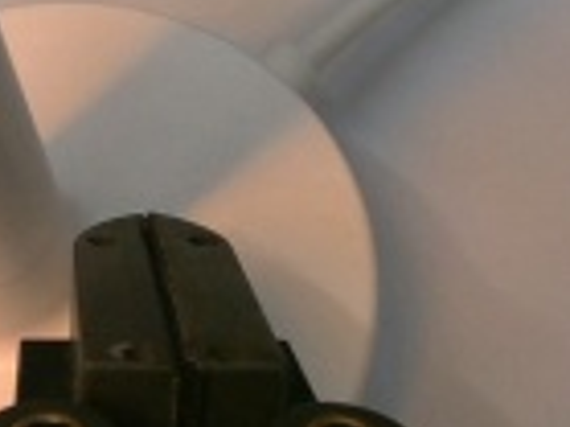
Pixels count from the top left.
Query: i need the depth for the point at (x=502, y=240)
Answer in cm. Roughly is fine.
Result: ~16 cm
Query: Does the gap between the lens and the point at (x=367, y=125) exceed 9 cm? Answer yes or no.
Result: Yes
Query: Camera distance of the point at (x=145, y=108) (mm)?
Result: ~136 mm
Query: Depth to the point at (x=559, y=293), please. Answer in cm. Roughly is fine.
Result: ~16 cm
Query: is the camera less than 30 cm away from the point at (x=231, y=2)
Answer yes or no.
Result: Yes
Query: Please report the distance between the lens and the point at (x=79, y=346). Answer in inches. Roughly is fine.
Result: ~3 in
